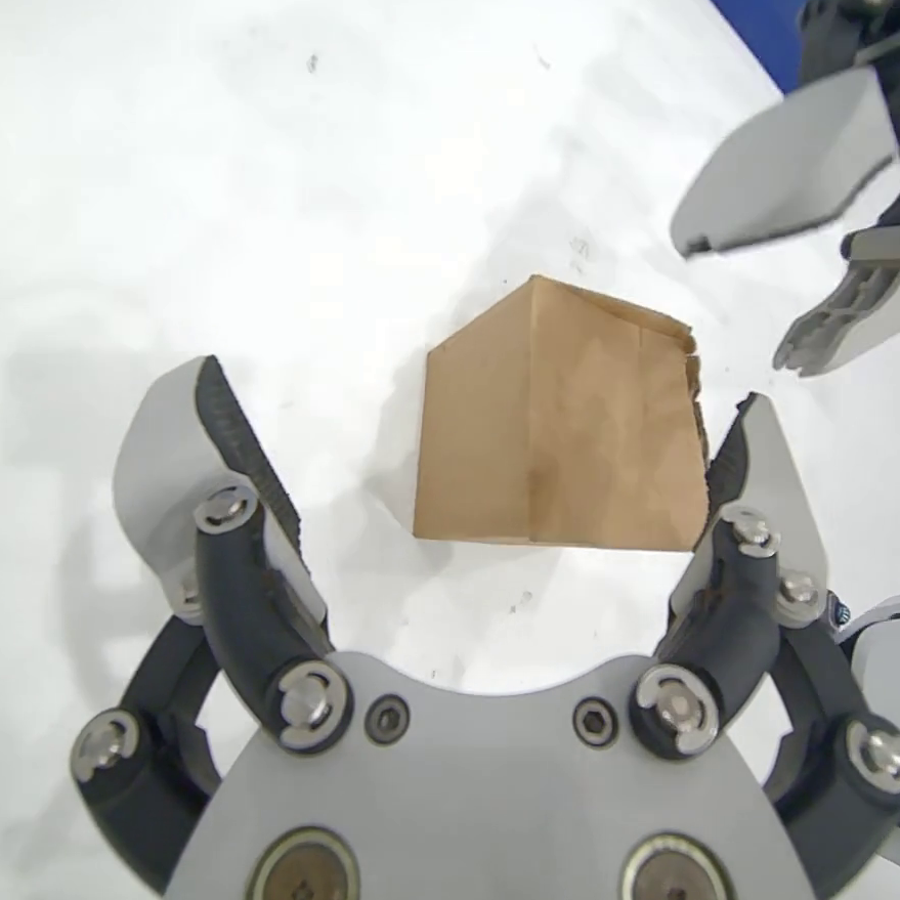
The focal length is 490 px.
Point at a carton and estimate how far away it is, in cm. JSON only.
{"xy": [560, 433], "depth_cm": 14.3}
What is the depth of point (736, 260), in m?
0.381
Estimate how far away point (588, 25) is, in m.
0.356
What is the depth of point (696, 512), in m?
0.165
